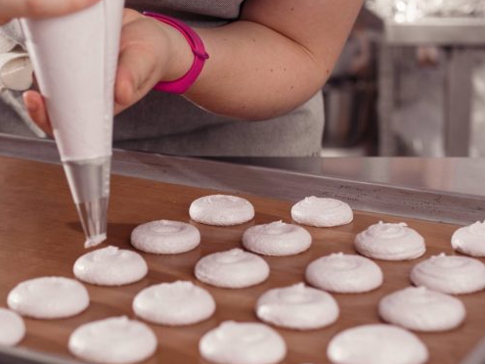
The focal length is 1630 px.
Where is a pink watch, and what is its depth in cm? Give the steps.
Pixel: (196, 50)
Opposite edges: (176, 19), (187, 91)
Size in pixels = √((187 - 176)² + (91 - 19)²) = 73 px
Physical size ≈ 5.0 cm
Distance = focal length · physical size / size in pixels = 1630 · 5.0 / 73 = 111.6 cm
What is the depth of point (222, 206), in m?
1.07
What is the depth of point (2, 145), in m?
1.22
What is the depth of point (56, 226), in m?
1.06
